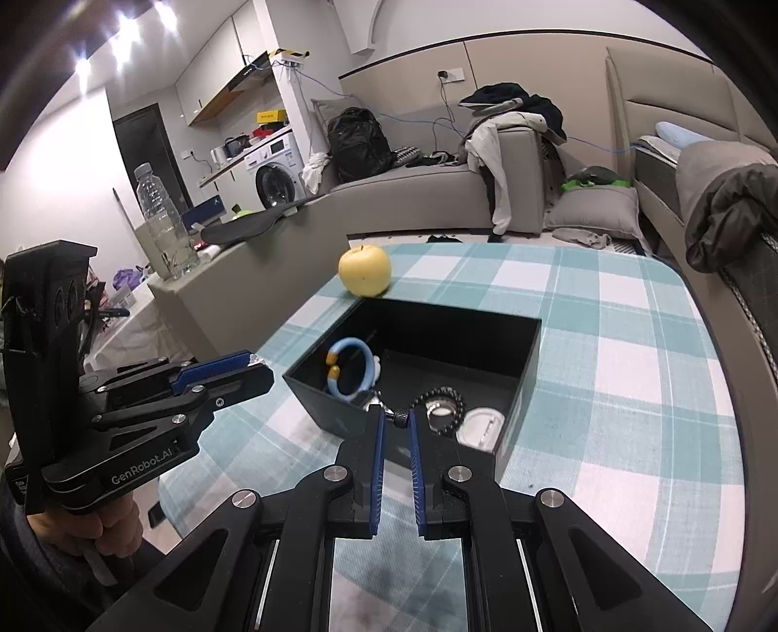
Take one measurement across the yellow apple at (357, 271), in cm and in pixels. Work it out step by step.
Actual size ≈ 7.4 cm
Edges: (338, 271), (391, 271)
Size in the image = 391 - 338 = 53 px
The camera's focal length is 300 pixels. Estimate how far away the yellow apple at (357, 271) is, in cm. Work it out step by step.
Depth = focal length · actual size / size in the image = 300 · 7.4 / 53 = 41.9 cm
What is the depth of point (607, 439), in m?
0.186
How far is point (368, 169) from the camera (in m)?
1.475
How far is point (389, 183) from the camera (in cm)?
136.1
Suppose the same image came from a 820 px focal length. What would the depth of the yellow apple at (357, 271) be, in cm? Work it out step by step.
Depth = focal length · actual size / size in the image = 820 · 7.4 / 53 = 114.5 cm
